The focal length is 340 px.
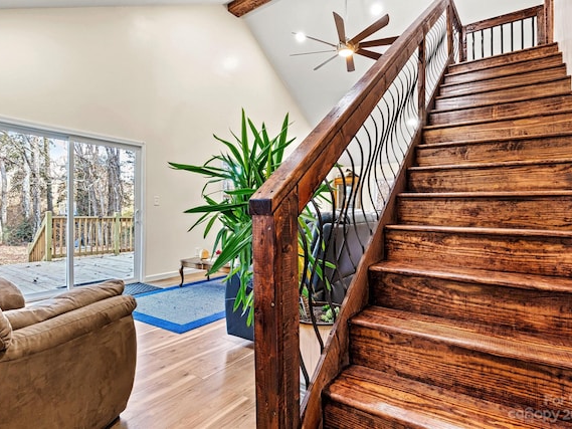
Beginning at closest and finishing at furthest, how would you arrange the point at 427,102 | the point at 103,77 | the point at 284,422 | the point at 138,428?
the point at 284,422 → the point at 138,428 → the point at 427,102 → the point at 103,77

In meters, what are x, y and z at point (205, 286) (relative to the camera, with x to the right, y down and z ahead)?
(-1.07, 0.96, 4.49)

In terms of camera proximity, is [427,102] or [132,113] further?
[132,113]

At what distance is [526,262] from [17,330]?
193 cm

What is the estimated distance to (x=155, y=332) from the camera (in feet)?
9.28

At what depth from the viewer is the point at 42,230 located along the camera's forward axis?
3.88 metres

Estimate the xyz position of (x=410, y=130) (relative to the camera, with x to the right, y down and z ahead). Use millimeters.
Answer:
(2652, -1804, 7398)

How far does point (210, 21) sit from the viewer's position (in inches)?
224

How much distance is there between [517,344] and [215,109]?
5.57 meters

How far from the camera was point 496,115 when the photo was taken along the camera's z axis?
8.29ft

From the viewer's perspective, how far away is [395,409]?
1035mm

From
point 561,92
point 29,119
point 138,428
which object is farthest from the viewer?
point 29,119

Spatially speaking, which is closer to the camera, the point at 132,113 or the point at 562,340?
the point at 562,340

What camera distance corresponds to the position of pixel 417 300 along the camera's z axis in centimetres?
140

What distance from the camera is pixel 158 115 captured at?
16.1 ft

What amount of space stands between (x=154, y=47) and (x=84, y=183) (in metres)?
2.16

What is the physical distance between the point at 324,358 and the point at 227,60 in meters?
6.00

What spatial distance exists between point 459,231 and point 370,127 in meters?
6.47

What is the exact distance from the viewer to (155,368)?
2169mm

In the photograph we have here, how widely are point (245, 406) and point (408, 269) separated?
1095 mm

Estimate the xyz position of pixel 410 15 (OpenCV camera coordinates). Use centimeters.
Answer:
(200, -321, 559)

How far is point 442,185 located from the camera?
196cm

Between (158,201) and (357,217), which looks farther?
(158,201)
